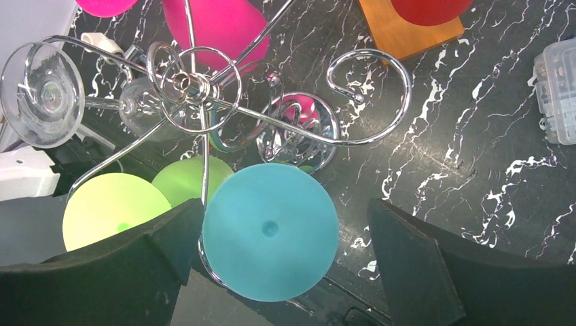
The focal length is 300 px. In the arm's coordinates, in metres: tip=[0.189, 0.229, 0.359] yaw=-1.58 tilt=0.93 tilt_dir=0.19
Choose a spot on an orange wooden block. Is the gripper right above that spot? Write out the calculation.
Orange wooden block: pixel (405, 39)
Spot straight below the gripper: (291, 201)
Gap right in the image ≈ 0.103 m
Gap up in the image ≈ 0.218 m
Image right, in the arm's axes = (cos(yaw), sin(yaw)) = (cos(-1.58), sin(-1.58)) = (-0.009, -1.000)
Image up, in the arm's axes = (-sin(yaw), cos(yaw)) = (1.000, -0.009)
Move = gap right · image right + gap up · image up = 0.103 · (-0.009, -1.000) + 0.218 · (1.000, -0.009) = (0.217, -0.105) m
Goal = tip + move = (0.189, 0.229) + (0.217, -0.105) = (0.406, 0.124) m
Distance to move = √(0.217² + (-0.105)²) = 0.241 m
Lined up (within 0.02 m)? 0.241 ≥ 0.02, so no
